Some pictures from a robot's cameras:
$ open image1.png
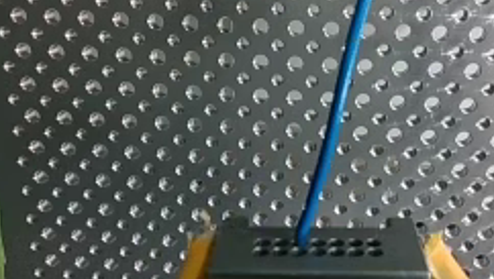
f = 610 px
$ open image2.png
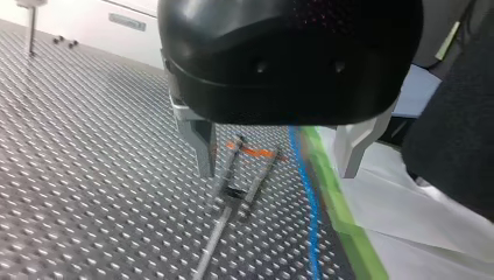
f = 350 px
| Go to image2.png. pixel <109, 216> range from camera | 0.362m |
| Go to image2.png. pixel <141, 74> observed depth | 0.759m |
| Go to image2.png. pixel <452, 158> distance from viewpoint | 0.788m |
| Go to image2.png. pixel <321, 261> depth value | 0.415m |
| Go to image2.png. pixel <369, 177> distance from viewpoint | 0.722m |
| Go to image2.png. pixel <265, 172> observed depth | 0.559m |
